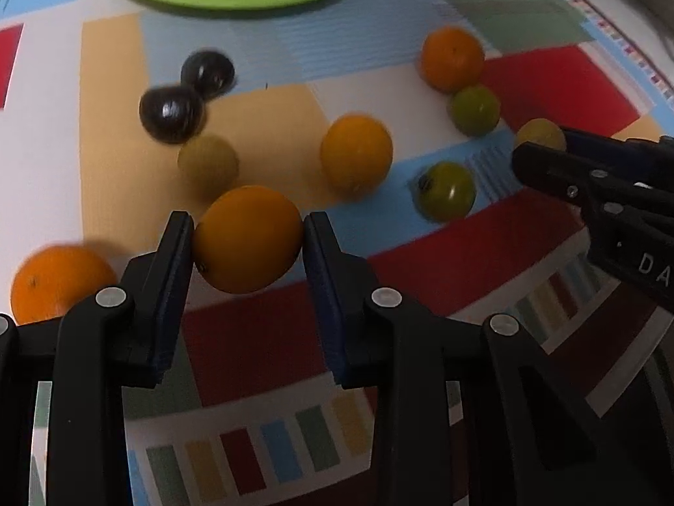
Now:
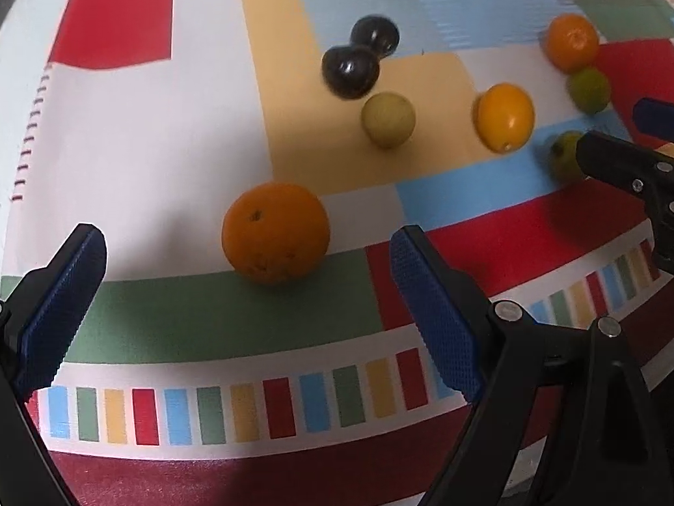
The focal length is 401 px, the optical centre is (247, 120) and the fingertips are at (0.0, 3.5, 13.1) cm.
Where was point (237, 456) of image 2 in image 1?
out of view
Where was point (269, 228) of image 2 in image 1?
[44, 298]
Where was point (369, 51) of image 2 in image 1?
[191, 91]
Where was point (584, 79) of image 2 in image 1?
[467, 98]
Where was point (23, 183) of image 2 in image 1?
out of view
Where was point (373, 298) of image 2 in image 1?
[189, 371]
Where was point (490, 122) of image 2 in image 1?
[334, 160]
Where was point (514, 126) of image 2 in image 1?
[364, 163]
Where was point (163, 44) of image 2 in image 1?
[0, 93]
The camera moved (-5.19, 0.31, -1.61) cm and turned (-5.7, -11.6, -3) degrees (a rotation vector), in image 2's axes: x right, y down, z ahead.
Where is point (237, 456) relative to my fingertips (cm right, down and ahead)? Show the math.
Match in image 1: out of view, so can't triangulate
Depth by eye ≈ 11.3 cm
Right of the camera ≈ -0.4 cm
Down from the camera ≈ 12.8 cm
Offset = (right, down, depth) - fingertips = (-0.4, 12.8, 11.3) - (0.0, 3.5, 13.1) = (-0.4, 9.3, -1.8) cm
Between the fingers? no
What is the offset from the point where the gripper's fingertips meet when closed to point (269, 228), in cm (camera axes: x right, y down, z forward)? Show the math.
Match in image 1: (44, 298)
Lens distortion: too large to triangulate
Depth by eye ≈ 13.8 cm
Right of the camera = (x - centre x) * depth / focal length = (269 - 247) * 13.8 / 401 = 0.8 cm
Down from the camera = (y - centre y) * depth / focal length = (228 - 120) * 13.8 / 401 = 3.7 cm
Offset = (right, down, depth) - fingertips = (0.8, 3.7, 13.8) - (0.0, 3.5, 13.1) = (0.8, 0.2, 0.7) cm
Between the fingers? maybe
